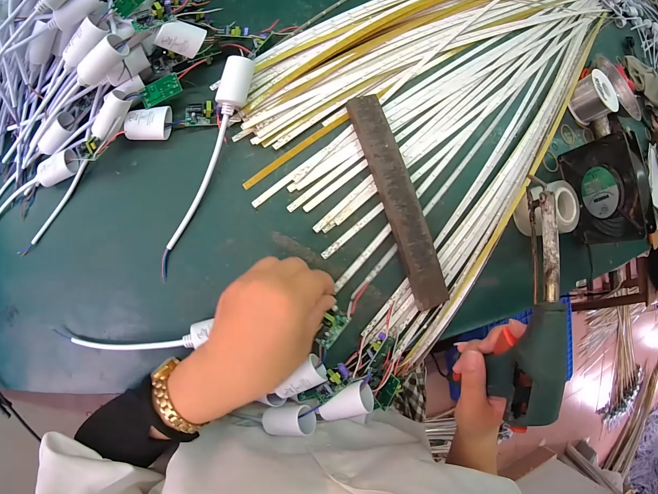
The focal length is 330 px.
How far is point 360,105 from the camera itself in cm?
28.7

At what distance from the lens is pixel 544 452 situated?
114.8cm

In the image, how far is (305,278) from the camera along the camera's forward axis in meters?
0.23

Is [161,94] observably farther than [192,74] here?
No

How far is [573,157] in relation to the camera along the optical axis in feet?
1.04

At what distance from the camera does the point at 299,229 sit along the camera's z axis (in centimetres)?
29.2

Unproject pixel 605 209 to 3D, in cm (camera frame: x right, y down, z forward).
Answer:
(32.4, -3.9, 28.0)

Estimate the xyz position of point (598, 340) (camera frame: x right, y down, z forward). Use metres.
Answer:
(1.454, 0.520, 1.271)

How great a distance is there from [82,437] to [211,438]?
0.14 meters

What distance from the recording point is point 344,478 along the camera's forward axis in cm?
20.8

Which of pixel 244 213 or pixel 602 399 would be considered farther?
pixel 602 399

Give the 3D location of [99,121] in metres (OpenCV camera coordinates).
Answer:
(-0.205, -0.110, 0.224)

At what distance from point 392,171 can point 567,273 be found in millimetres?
305

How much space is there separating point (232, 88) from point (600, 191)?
1.356 ft

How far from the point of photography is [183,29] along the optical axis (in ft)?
0.72

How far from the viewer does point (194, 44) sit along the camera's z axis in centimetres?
23.3

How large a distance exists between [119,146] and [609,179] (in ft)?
1.73

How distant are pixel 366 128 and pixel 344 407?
0.25 metres

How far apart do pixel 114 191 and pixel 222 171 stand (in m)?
0.11

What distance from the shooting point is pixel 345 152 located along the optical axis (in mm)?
300
